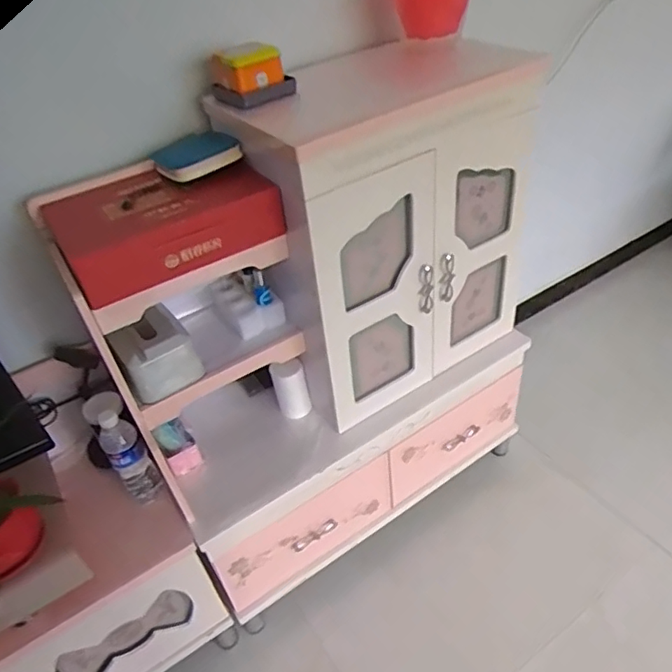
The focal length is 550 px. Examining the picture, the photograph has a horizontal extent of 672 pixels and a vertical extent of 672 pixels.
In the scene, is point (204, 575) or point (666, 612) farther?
point (666, 612)

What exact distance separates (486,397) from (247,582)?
27.44 inches

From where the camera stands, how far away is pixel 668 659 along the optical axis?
1.216 m

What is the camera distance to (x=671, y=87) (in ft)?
6.460

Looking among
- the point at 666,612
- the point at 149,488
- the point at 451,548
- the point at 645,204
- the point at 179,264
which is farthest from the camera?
the point at 645,204

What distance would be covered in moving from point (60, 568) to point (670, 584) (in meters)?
1.306

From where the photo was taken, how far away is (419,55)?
1.008 meters

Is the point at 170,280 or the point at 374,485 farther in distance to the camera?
the point at 374,485

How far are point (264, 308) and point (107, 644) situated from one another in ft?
2.312

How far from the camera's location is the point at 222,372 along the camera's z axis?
0.998 m

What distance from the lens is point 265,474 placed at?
1087mm

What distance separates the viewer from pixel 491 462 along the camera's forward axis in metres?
1.649

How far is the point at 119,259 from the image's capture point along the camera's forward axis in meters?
0.749

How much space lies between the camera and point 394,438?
3.977 feet

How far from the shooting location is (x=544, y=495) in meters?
1.541

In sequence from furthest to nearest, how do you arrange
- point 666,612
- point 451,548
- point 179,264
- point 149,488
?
point 451,548
point 666,612
point 149,488
point 179,264

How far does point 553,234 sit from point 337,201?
1561mm

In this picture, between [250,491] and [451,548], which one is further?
[451,548]

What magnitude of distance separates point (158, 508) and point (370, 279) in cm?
60.2

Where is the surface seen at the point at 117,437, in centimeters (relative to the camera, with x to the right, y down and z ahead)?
(-38.4, 17.8, 96.8)

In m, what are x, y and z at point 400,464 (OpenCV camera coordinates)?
(0.150, 0.300, 1.284)

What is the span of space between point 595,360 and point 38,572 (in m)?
1.665

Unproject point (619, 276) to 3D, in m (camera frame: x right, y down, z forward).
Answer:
(1.136, -0.237, 2.205)
